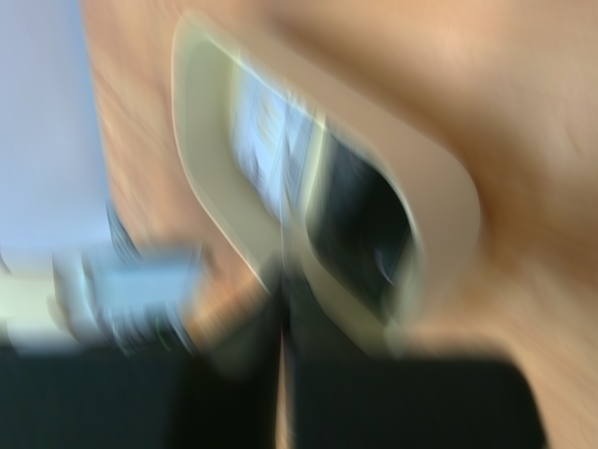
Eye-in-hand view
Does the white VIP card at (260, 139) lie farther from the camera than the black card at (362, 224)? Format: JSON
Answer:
{"estimate": true}
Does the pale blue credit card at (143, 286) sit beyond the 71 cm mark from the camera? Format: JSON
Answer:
{"estimate": false}
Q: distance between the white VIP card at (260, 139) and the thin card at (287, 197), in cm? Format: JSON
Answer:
{"estimate_cm": 3.8}
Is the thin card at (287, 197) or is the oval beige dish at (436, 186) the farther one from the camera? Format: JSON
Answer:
{"estimate": "thin card"}
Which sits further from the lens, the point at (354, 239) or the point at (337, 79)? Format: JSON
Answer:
{"estimate": "point at (354, 239)"}
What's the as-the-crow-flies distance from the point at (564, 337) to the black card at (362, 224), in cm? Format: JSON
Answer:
{"estimate_cm": 8.9}
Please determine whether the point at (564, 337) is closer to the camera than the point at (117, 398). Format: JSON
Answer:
{"estimate": false}
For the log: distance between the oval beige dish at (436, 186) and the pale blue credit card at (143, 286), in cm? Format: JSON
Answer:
{"estimate_cm": 22.9}
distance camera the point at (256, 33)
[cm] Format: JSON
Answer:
{"estimate_cm": 19.3}
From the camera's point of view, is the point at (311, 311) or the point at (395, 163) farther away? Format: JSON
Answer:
{"estimate": "point at (395, 163)"}
